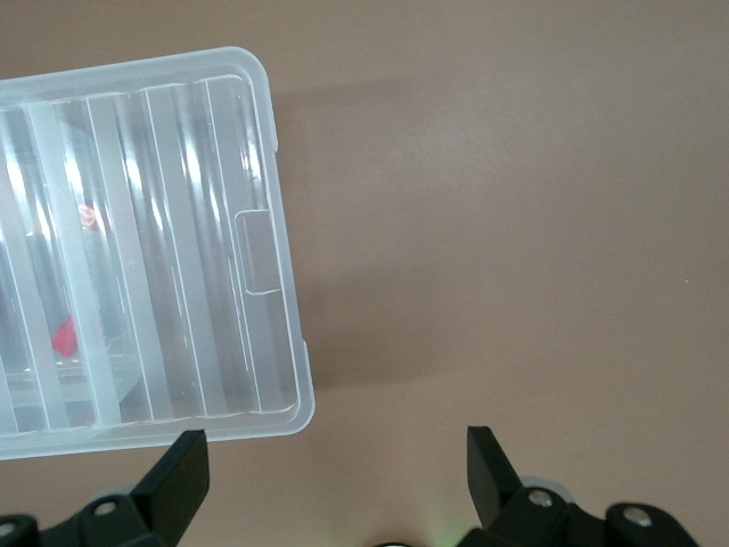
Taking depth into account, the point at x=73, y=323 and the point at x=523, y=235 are 57.2cm apart.
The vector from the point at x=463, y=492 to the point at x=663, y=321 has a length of 38.5cm.
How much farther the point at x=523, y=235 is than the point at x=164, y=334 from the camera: 10.5cm.
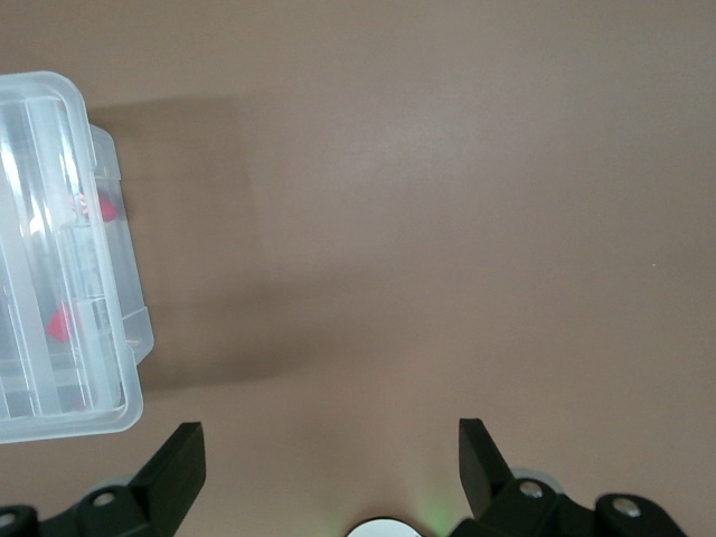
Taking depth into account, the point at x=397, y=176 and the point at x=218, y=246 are 28.1cm apart.
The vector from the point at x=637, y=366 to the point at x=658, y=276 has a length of 14.2cm.
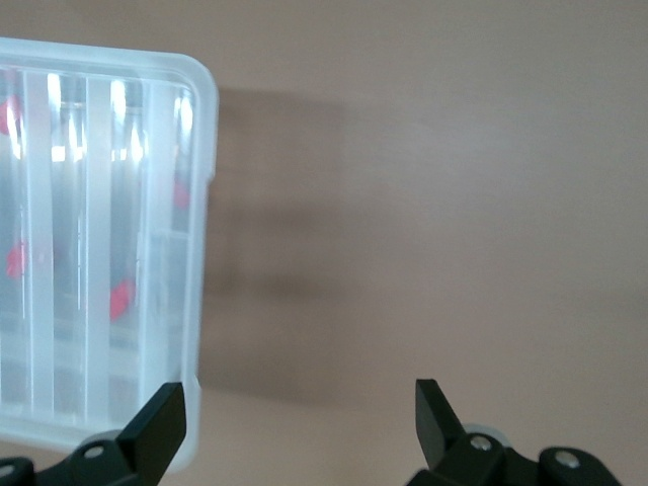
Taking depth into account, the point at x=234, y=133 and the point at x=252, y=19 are 13.8cm apart.
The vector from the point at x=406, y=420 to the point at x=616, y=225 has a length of 36.5cm.
